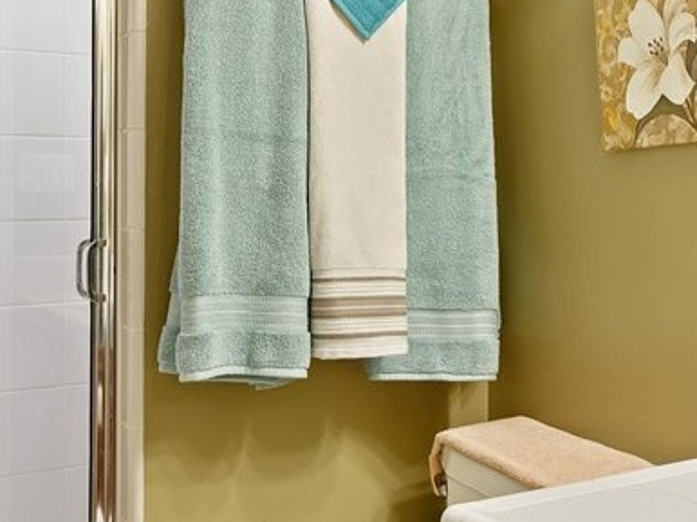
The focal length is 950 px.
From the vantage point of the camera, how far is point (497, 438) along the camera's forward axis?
5.22ft

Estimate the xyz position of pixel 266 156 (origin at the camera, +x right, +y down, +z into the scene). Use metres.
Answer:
(-0.13, -0.17, 1.58)

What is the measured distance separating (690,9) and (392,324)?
2.27 ft

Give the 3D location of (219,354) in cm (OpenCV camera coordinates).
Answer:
(-20, 15, 152)

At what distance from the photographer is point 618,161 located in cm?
153

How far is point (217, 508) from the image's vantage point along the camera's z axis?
66.9 inches

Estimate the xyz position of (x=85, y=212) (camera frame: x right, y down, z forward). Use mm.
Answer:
(-440, -82, 1688)

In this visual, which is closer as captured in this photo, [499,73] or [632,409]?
[632,409]

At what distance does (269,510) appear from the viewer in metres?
1.74

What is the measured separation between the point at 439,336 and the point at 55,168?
0.71 meters

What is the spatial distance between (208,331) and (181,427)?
246mm

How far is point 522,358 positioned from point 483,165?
15.1 inches

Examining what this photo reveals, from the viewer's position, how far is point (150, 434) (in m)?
1.65

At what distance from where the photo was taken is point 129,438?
1.65 metres

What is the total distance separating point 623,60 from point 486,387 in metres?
0.75

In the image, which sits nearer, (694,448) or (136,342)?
(694,448)

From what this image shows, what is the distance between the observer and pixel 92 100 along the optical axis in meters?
1.68

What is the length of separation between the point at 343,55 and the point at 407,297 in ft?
1.41

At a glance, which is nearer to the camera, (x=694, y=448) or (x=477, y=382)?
(x=694, y=448)

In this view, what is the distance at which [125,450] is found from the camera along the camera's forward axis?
1660 mm

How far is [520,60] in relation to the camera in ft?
5.93
